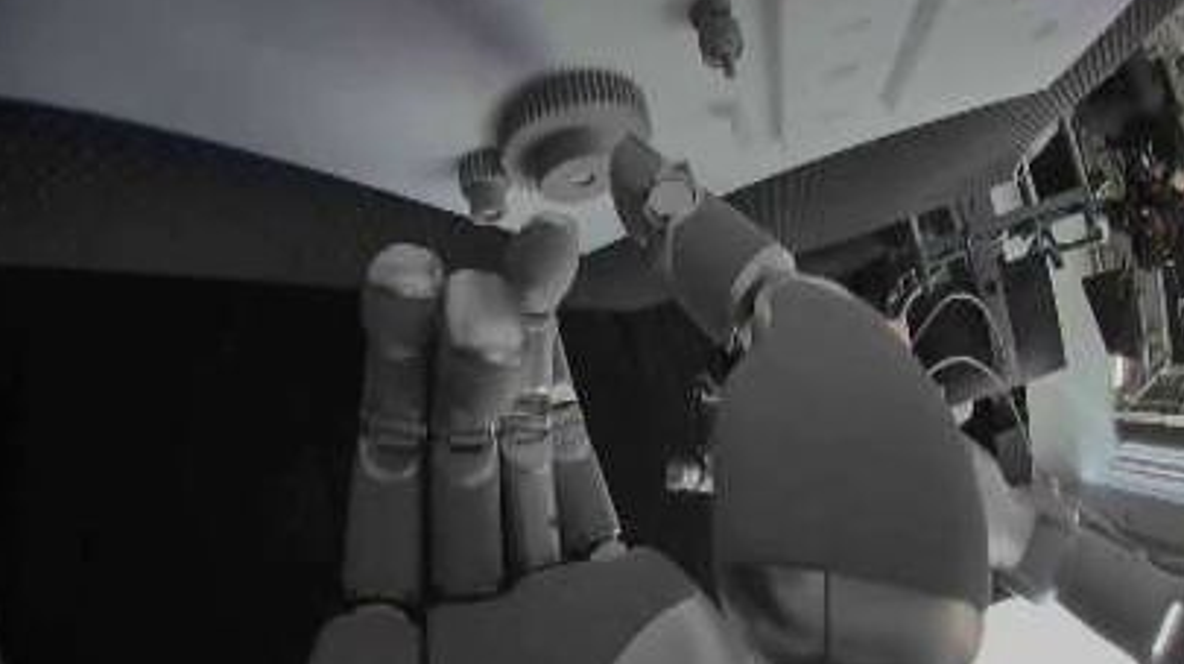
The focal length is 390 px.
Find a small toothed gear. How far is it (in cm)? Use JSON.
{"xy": [562, 130], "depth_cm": 13.0}
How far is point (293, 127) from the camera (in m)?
0.097
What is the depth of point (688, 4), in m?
0.103
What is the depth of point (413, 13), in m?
0.081
